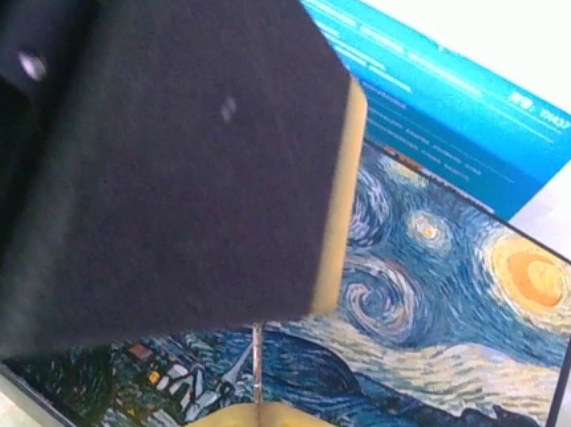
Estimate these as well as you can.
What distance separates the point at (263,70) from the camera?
6.2 centimeters

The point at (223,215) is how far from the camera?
5.5 centimeters

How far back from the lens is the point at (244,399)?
16.8 centimeters

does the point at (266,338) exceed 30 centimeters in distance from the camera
no

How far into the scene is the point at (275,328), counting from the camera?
18.6 centimeters

